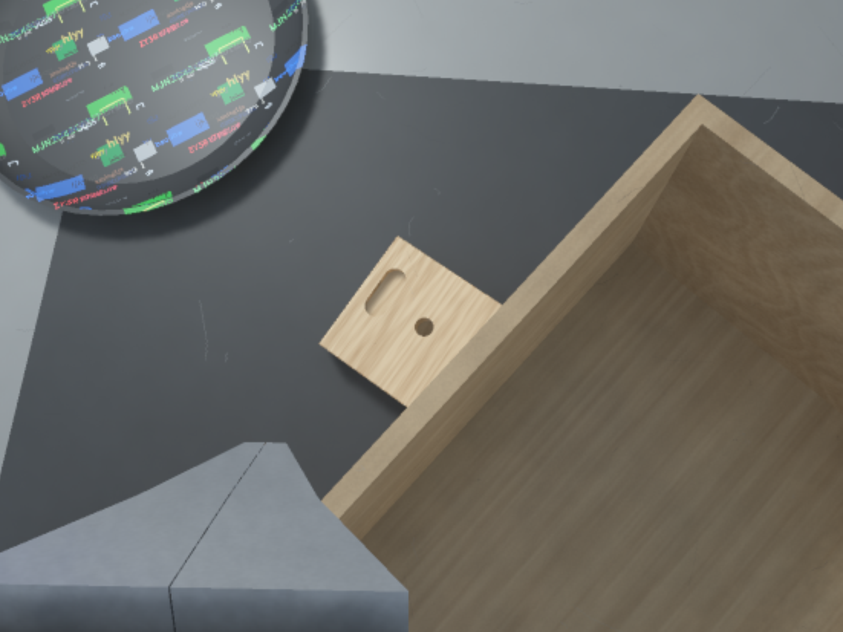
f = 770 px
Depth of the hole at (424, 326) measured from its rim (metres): 0.010
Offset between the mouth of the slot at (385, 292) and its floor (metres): 0.005
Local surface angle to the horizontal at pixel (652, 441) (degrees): 0
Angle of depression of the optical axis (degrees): 78
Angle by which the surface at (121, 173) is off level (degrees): 0
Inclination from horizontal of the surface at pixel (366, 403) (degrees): 0
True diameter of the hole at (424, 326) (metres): 0.009
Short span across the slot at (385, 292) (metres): 0.011
